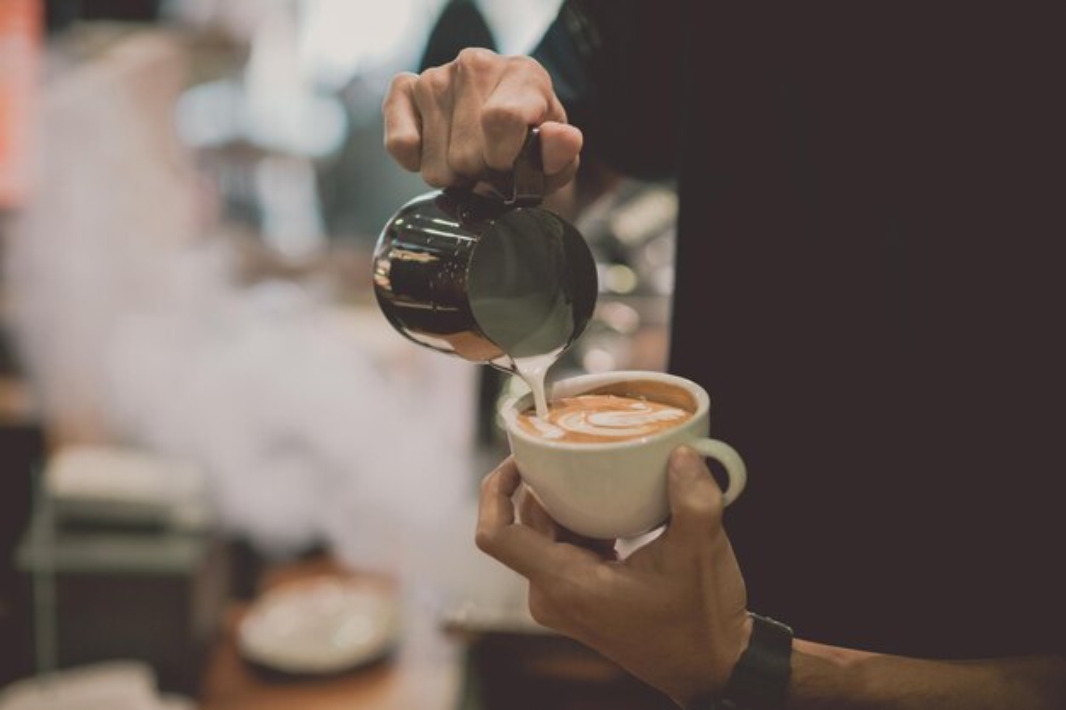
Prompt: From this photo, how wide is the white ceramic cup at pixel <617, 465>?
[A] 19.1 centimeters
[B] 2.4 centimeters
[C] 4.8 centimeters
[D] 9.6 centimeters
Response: D

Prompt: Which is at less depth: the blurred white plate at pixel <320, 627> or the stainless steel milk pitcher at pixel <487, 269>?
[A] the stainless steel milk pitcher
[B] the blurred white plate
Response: A

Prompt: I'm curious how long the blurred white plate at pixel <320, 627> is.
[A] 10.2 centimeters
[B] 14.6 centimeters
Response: B

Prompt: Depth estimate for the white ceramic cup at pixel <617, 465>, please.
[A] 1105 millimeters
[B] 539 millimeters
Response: B

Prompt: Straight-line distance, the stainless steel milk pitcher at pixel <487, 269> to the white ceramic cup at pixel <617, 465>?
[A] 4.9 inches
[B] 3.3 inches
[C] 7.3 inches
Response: A

